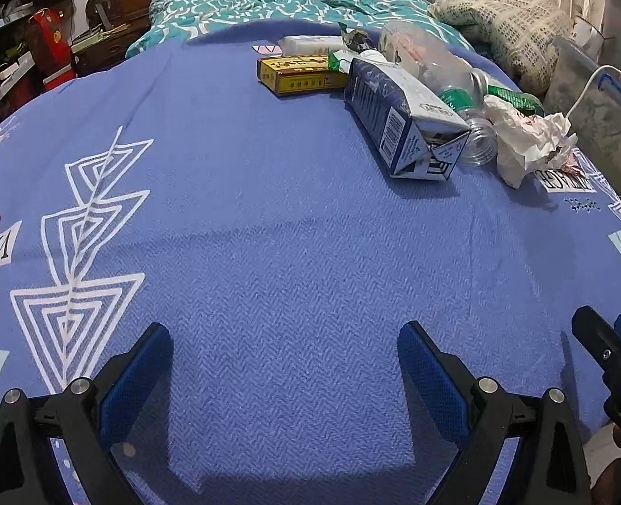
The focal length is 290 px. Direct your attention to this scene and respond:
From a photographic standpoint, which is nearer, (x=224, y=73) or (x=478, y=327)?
(x=478, y=327)

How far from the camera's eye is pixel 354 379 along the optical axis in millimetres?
108

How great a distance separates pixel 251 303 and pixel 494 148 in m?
0.212

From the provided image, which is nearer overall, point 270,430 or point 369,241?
point 270,430

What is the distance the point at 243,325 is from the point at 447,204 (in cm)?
14.3

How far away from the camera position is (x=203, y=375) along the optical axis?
0.339ft

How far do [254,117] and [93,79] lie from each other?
375mm

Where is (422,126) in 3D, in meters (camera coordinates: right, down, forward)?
(0.063, -0.069, 0.138)

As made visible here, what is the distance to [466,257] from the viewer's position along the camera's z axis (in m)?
0.146

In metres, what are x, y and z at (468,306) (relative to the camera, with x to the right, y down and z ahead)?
(0.083, 0.028, 0.129)

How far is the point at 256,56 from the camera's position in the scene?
0.320 metres

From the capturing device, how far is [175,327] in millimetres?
113

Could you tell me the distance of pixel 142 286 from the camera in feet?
0.397

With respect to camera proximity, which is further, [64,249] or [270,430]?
[64,249]

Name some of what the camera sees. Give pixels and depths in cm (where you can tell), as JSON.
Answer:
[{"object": "clear plastic bottle", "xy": [447, 78]}, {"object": "blue bedsheet", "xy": [276, 235], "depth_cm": 14.3}, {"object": "yellow box", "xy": [299, 74], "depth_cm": 21.8}, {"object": "blue-and-white carton", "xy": [401, 124], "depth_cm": 14.2}]

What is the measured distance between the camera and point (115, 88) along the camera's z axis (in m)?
0.259

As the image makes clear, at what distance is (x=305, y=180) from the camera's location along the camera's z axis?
0.551ft

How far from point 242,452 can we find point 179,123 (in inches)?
9.14
